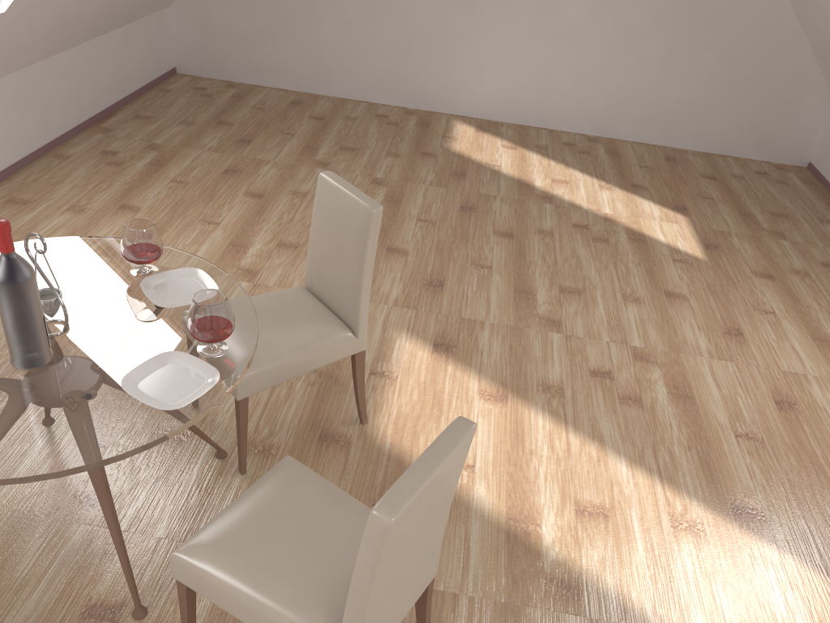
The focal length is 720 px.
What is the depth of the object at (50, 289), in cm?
205.9
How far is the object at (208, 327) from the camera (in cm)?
210.5
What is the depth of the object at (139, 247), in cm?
242.3
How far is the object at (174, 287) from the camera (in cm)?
238.4
